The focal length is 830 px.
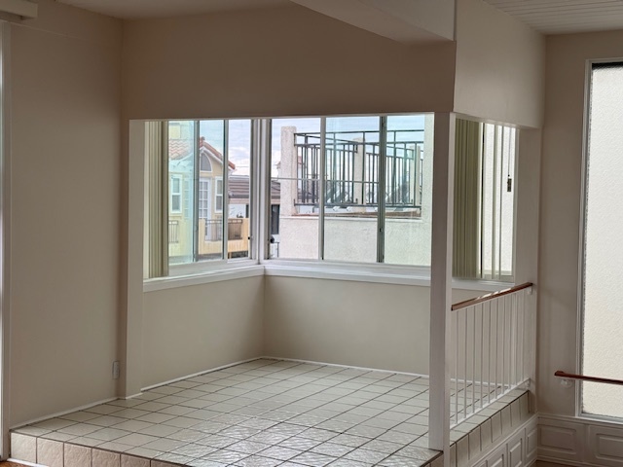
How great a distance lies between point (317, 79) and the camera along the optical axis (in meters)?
4.64

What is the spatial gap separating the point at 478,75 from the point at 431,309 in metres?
1.29

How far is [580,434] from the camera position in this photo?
213 inches

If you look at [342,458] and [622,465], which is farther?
[622,465]

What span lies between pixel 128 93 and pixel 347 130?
188 centimetres

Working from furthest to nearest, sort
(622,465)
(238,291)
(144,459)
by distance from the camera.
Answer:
(238,291) > (622,465) > (144,459)

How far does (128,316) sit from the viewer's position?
17.2ft

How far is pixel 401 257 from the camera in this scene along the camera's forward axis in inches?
247

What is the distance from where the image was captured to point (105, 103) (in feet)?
16.8

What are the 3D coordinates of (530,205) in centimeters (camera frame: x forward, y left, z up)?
(555, -146, 18)

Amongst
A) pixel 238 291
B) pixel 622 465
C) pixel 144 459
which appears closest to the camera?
pixel 144 459

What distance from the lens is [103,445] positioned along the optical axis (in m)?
4.33

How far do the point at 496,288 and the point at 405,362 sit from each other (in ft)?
2.90

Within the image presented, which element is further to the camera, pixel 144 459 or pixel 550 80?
pixel 550 80

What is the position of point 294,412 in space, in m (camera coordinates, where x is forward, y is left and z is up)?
(5.07, 0.10, -1.09)

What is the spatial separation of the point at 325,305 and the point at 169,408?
176cm

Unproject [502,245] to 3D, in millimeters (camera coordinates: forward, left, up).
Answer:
(5895, -1354, -86)

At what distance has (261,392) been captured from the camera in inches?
219

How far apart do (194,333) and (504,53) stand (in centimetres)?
288

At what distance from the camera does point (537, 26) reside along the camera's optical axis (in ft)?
16.9

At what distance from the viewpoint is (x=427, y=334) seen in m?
6.04

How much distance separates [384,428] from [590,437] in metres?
1.52
